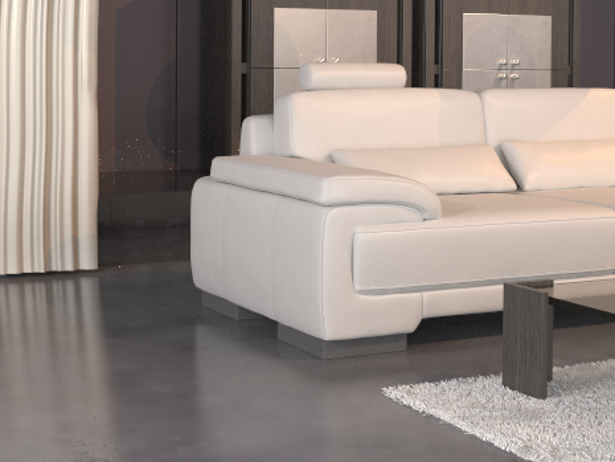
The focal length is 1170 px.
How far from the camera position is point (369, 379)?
324cm

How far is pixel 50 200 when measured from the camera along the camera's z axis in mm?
4641

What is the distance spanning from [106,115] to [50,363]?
2781 millimetres

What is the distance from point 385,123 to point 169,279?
1.10 meters

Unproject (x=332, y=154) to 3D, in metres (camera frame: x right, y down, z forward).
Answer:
(0.09, -0.26, 4.04)

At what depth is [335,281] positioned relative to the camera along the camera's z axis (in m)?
3.38

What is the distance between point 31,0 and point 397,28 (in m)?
2.40

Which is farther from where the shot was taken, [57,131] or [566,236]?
[57,131]

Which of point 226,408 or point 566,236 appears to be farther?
point 566,236

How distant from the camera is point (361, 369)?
3338 millimetres

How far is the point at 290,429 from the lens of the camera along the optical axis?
278cm

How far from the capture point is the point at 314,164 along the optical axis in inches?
141

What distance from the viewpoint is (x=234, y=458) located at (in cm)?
257

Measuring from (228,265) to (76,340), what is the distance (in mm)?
577

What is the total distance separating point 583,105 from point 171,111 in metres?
2.30

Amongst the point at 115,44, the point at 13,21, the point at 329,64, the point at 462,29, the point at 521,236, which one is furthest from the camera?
the point at 462,29

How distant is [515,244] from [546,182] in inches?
30.2

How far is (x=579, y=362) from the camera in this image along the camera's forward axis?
3501mm

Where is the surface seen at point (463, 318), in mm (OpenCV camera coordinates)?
(519, 287, 4059)

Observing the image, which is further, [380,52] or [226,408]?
[380,52]

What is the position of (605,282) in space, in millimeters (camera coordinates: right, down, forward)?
(782, 130, 3224)

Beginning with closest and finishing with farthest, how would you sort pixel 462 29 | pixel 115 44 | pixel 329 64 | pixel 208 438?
pixel 208 438 → pixel 329 64 → pixel 115 44 → pixel 462 29

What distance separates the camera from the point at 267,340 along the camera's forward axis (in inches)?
144
